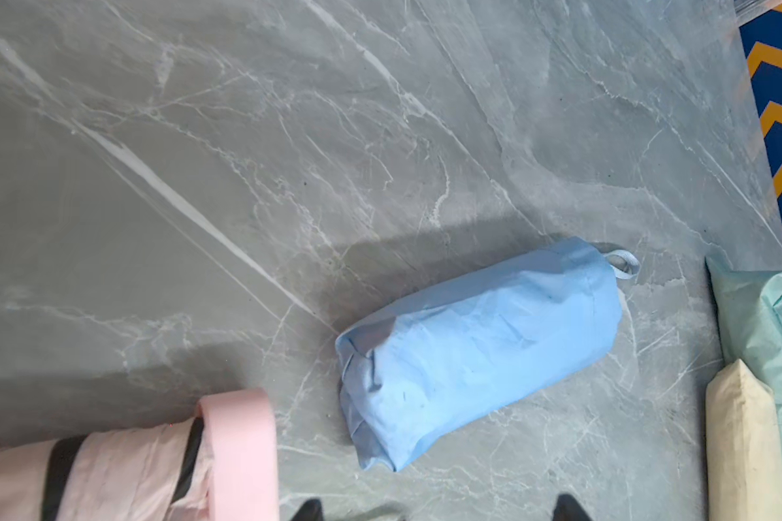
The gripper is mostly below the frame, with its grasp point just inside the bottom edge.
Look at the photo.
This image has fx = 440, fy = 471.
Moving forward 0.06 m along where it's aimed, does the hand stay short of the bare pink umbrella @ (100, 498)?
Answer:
no
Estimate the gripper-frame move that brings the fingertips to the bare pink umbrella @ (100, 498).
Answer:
left: 0.100 m, down: 0.025 m, forward: 0.025 m
